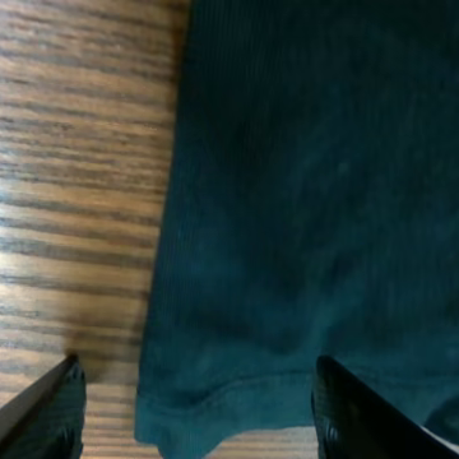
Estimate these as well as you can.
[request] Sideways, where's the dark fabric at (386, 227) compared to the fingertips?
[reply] Right by 3.9 cm
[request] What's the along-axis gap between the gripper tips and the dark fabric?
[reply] Approx. 0.6 cm
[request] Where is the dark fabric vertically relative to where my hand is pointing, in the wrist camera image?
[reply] Up by 3.6 cm
